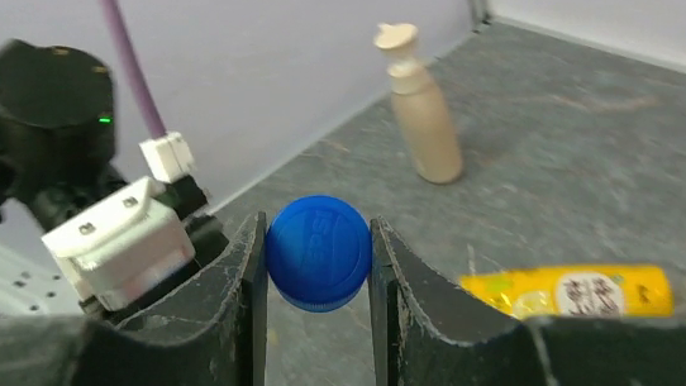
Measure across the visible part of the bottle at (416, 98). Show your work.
True size ≈ 21.1 cm
Edge pixels: (390, 26), (446, 182)
Size in pixels = √((446 - 390)² + (182 - 26)²) = 166 px
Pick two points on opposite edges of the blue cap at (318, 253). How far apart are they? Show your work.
True size ≈ 3.0 cm
Edge pixels: (318, 196), (318, 311)
Size in pixels = 311 - 196 = 115 px
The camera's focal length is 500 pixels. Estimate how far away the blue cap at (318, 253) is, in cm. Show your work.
Distance from the camera = focal length · true size / size in pixels = 500 · 3.0 / 115 = 13.0 cm
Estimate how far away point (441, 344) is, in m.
0.064
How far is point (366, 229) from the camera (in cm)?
13.5
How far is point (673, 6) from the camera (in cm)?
62.4
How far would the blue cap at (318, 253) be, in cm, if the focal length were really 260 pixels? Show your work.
Distance from the camera = focal length · true size / size in pixels = 260 · 3.0 / 115 = 6.8 cm
